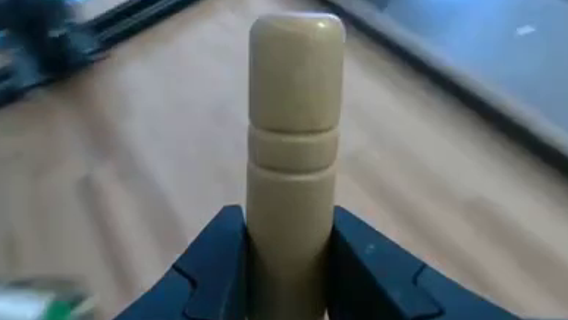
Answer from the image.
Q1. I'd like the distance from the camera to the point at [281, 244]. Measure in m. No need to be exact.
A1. 0.09 m.

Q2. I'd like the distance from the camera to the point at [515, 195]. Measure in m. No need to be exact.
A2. 0.45 m.

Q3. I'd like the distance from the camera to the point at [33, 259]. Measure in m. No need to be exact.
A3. 0.50 m.

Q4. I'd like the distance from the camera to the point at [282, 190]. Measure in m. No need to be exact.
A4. 0.09 m.

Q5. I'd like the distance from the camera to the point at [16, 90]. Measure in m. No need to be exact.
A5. 0.67 m.

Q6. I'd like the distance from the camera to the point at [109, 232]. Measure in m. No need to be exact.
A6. 0.51 m.

